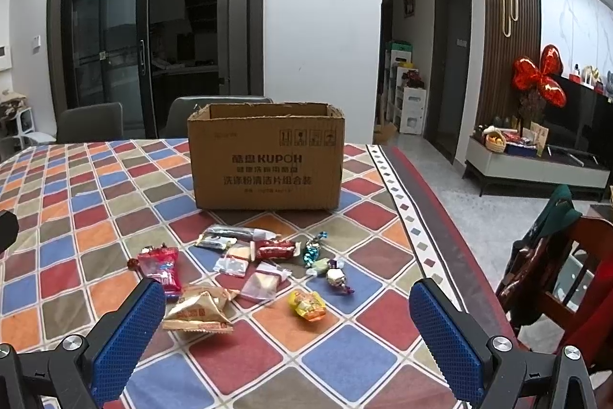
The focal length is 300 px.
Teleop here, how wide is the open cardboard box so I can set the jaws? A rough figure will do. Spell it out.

twenty-three centimetres

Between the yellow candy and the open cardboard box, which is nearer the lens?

the yellow candy

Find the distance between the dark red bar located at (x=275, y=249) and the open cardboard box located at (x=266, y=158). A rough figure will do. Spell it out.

fourteen centimetres

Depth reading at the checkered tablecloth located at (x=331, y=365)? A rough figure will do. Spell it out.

twenty-four centimetres

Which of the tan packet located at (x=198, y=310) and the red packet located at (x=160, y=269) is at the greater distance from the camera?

the red packet

